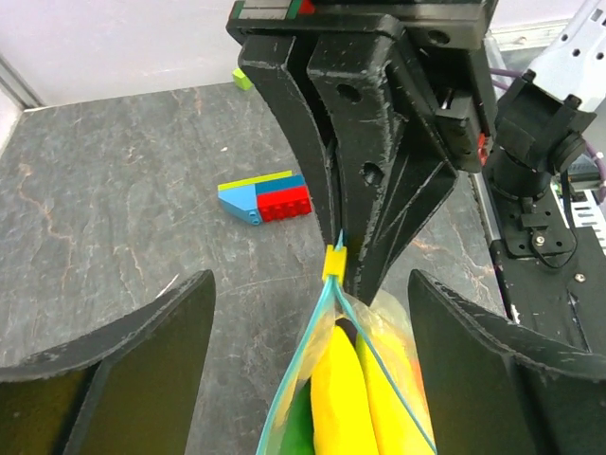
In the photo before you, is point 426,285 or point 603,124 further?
point 603,124

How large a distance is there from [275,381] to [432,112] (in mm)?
351

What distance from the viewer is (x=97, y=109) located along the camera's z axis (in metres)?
0.691

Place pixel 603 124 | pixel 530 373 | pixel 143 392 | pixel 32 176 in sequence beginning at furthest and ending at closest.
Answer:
pixel 32 176, pixel 603 124, pixel 143 392, pixel 530 373

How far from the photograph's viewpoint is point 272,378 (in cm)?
42.1

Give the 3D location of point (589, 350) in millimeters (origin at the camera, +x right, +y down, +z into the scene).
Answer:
(276, 118, 381)

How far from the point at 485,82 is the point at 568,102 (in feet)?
0.915

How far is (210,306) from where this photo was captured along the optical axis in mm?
142

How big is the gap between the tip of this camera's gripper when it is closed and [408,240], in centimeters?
6.0

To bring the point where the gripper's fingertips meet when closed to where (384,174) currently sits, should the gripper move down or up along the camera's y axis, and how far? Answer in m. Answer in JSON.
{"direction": "up", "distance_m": 0.036}

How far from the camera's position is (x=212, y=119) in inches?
25.05

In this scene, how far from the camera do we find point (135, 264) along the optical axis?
51.8 cm

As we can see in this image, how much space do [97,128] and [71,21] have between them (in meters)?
0.161

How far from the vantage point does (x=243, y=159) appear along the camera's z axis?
58.2 cm

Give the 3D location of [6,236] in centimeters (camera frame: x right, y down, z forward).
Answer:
(-41.0, 1.3, 57.5)

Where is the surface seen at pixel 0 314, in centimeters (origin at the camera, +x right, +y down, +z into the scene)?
(-37.1, 10.7, 51.1)

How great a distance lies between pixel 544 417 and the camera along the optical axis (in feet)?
0.196

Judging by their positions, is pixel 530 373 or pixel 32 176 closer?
pixel 530 373

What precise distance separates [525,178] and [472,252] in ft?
0.324

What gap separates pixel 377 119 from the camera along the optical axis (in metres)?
0.117

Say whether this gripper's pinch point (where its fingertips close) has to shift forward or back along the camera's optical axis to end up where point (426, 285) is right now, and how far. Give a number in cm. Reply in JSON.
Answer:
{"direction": "back", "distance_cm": 2.5}

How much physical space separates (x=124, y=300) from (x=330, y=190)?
1.380ft

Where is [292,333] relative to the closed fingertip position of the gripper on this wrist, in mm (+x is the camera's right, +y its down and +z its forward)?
(-15, 95, 295)

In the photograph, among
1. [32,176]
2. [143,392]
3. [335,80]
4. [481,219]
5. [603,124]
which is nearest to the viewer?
[143,392]

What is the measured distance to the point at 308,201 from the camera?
499 millimetres

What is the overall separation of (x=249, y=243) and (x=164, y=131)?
10.17 inches
